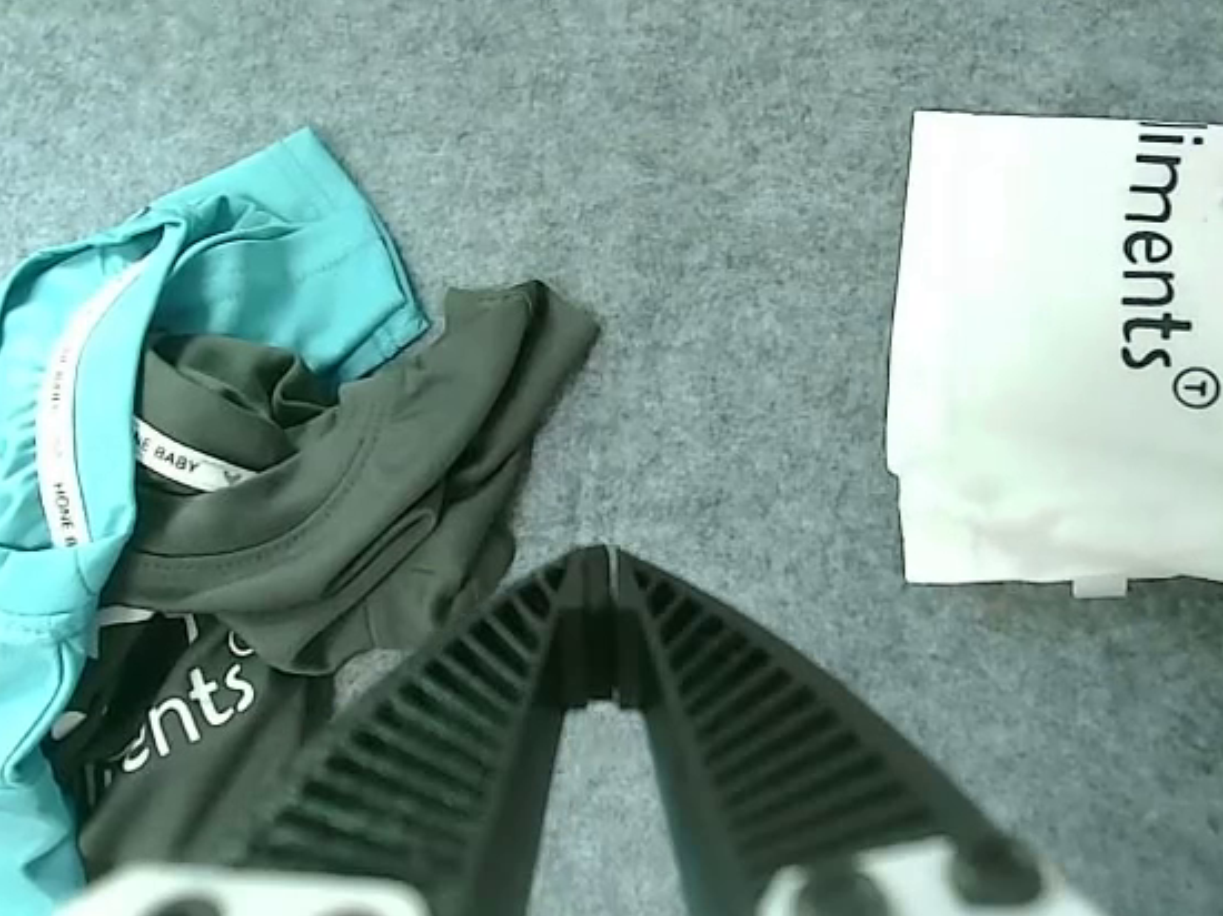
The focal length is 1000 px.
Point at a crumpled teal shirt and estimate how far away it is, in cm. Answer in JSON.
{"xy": [98, 356], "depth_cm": 28.9}
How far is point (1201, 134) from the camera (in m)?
0.302
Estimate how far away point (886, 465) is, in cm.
30.1
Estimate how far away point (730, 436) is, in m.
0.312
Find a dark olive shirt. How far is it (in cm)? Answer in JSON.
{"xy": [383, 468], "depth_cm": 29.8}
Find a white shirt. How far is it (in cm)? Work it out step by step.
Pixel: (1119, 468)
Endpoints: (1135, 121), (1135, 579)
Size in the image = 579 - 121 = 458 px
Real size ≈ 13.8 cm
Distance from the camera = focal length × real size / size in the image = 1000 × 13.8 / 458 = 30.1 cm
